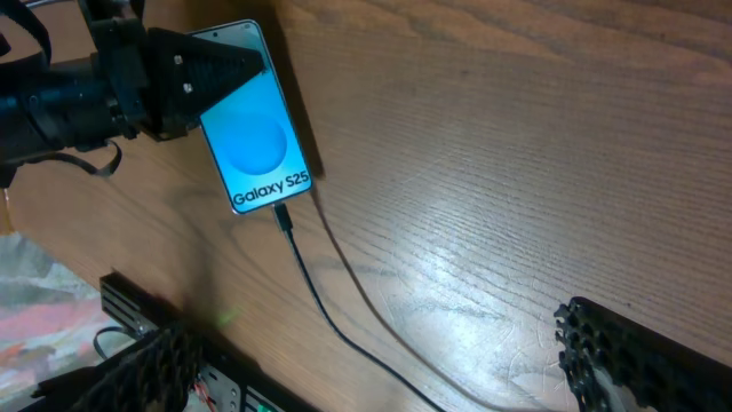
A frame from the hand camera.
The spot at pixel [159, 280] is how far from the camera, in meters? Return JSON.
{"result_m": 0.493}
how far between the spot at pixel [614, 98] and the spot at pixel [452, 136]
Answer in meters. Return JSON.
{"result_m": 0.097}
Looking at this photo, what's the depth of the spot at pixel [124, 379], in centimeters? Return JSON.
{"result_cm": 7.2}
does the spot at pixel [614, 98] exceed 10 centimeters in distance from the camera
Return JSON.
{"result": true}
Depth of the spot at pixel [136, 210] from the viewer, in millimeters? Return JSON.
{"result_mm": 481}
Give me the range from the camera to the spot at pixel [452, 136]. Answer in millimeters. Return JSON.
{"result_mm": 261}
